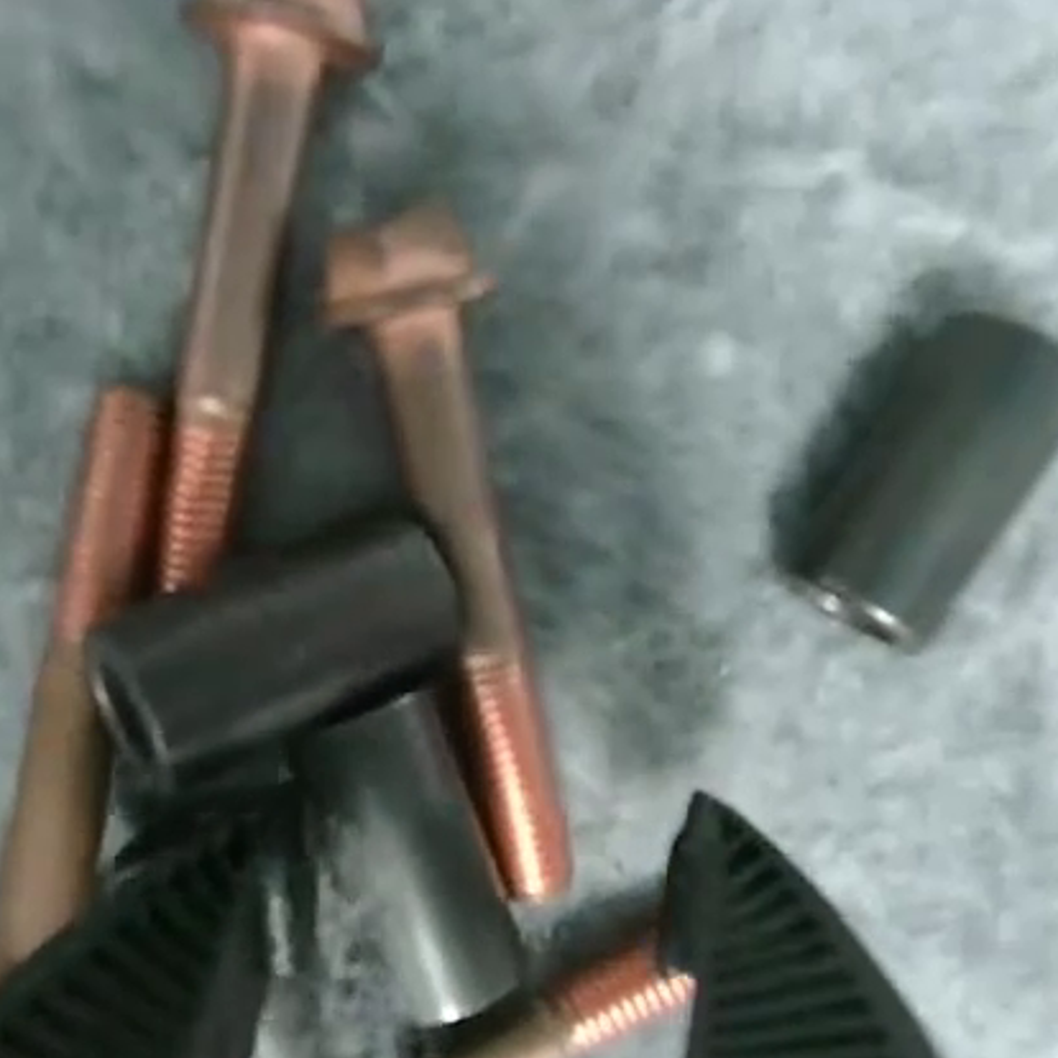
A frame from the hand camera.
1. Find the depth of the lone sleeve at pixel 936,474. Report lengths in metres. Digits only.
0.116
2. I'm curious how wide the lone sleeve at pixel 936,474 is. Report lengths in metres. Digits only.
0.021
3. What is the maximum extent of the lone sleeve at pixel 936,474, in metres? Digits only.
0.034
